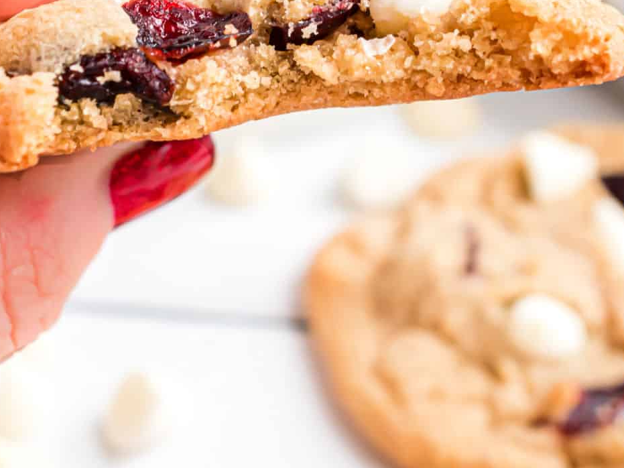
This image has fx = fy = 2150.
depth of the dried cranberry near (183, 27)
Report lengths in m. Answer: 0.208m
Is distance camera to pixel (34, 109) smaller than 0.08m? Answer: no
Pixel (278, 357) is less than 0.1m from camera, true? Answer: no
